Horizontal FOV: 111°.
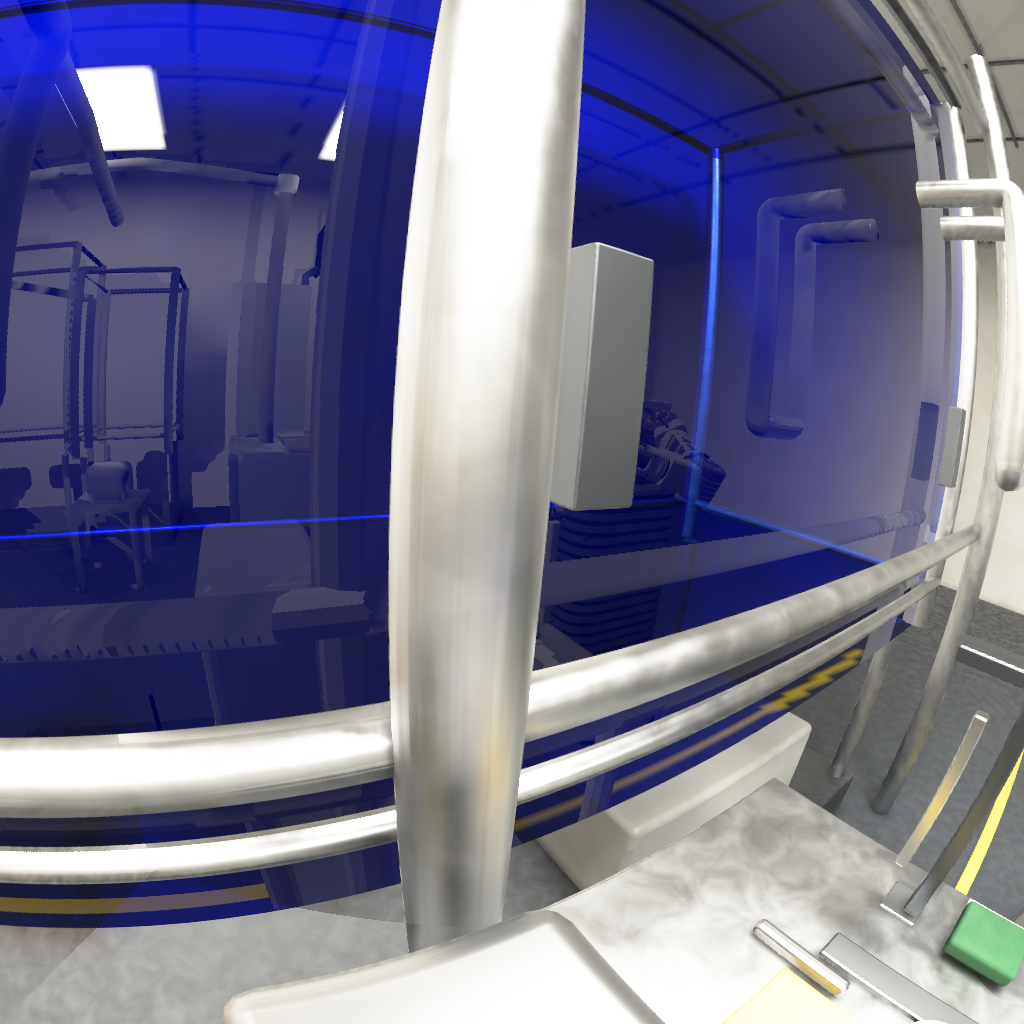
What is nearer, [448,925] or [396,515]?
[396,515]

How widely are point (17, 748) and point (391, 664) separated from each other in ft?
0.768

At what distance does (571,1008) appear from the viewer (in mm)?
152

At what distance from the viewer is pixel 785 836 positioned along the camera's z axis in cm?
48.3

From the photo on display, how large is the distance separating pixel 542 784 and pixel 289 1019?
1.218 ft

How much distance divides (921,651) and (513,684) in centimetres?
353.9

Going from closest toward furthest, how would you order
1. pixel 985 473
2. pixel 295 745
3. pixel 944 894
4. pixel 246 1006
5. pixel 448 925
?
pixel 246 1006
pixel 295 745
pixel 448 925
pixel 944 894
pixel 985 473

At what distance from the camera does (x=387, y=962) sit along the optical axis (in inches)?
6.84

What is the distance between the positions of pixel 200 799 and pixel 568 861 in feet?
3.691

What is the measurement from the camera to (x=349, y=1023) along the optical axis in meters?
0.134

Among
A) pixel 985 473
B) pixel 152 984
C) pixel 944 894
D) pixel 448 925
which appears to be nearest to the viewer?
pixel 448 925

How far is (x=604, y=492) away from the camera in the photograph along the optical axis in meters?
0.398

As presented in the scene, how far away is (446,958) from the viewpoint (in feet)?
0.578

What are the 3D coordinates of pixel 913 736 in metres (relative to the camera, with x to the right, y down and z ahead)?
(1.303, 0.729, 1.264)

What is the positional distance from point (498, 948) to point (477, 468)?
0.220 meters

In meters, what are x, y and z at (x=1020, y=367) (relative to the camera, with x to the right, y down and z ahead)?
(0.749, -0.213, 0.503)

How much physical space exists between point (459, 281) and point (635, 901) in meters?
0.539

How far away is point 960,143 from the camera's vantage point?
2.887ft

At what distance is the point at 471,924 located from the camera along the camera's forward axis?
11.65 inches

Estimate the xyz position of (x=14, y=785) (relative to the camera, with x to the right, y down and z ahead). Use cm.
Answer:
(-27.0, 14.8, 16.8)

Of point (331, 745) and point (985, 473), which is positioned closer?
point (331, 745)

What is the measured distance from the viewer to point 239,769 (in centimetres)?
23.9
